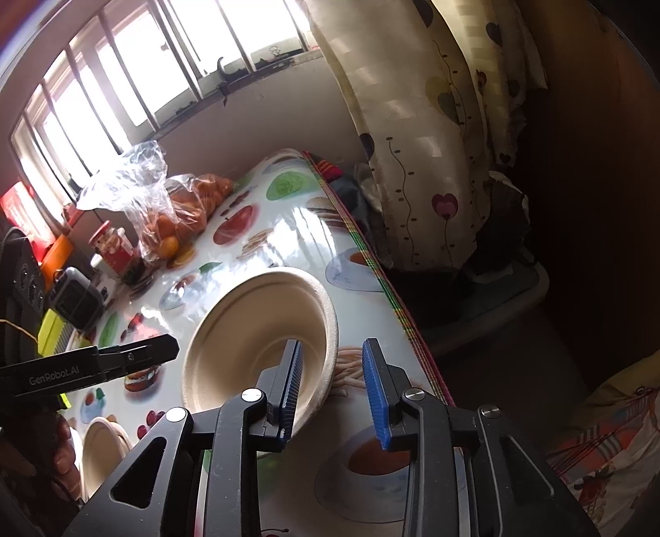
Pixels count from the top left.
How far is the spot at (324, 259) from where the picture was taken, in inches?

Roughly 9.6 inches.

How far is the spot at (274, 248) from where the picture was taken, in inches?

Roughly 11.2 inches.

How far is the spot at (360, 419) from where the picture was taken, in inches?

Roughly 5.6 inches.

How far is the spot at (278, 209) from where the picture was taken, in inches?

Roughly 13.2 inches.

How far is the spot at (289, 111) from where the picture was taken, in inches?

Roughly 19.7 inches.

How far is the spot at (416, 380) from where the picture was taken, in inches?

Roughly 6.0 inches.

